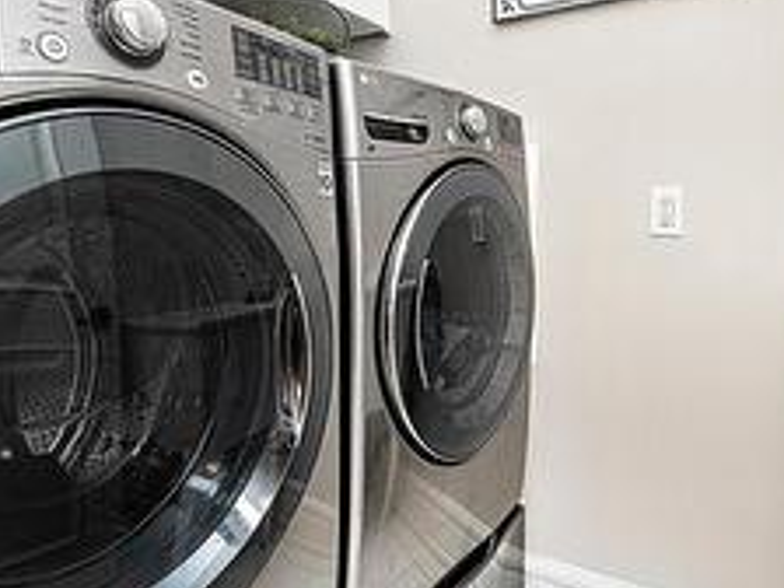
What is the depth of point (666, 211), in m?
1.396
